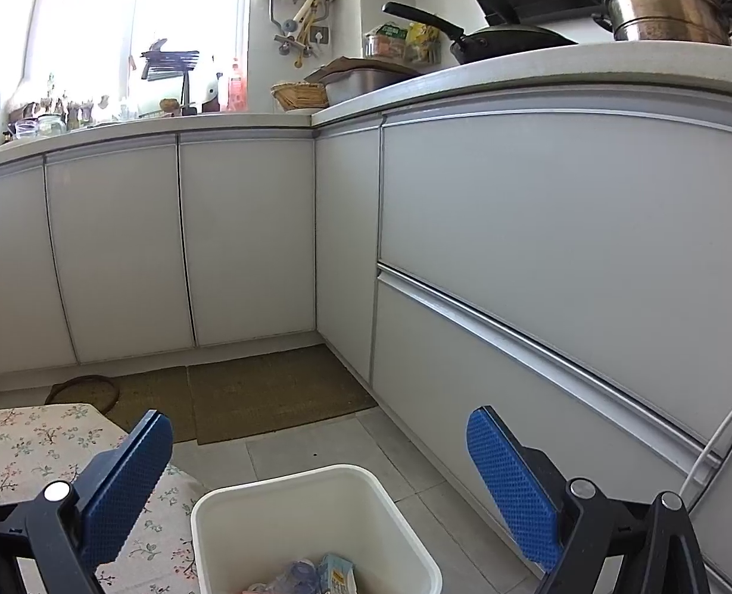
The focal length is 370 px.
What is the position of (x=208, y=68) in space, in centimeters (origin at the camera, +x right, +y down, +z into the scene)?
(-58.7, -91.8, 114.7)

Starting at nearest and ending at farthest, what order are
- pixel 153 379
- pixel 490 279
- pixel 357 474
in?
pixel 357 474 < pixel 490 279 < pixel 153 379

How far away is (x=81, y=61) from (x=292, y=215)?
4.281 feet

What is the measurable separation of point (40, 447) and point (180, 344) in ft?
2.279

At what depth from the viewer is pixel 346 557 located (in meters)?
0.468

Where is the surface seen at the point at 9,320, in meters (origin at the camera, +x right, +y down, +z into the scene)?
(-1.061, 0.058, 0.709)

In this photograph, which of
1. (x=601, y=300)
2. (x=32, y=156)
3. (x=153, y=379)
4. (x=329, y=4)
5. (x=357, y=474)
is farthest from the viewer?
(x=329, y=4)

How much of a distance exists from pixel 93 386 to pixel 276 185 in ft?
2.798

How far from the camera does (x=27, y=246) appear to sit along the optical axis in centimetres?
69.4

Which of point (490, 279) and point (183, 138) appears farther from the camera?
point (183, 138)

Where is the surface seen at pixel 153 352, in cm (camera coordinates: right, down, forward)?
(-64.8, 16.7, 98.7)

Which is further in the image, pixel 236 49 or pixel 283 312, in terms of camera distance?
pixel 236 49

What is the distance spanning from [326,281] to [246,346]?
34.3cm

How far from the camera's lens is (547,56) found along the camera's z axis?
1.052 feet

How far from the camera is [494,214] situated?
49.0cm

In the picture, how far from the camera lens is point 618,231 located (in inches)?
12.73

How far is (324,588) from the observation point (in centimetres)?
38.7

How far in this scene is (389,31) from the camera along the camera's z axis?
3.678ft

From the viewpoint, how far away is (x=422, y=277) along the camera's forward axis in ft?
2.188

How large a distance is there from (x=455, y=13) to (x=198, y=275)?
1365 millimetres

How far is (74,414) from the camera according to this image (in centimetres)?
43.4

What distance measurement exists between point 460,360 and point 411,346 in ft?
0.481

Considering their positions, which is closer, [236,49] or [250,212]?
[250,212]
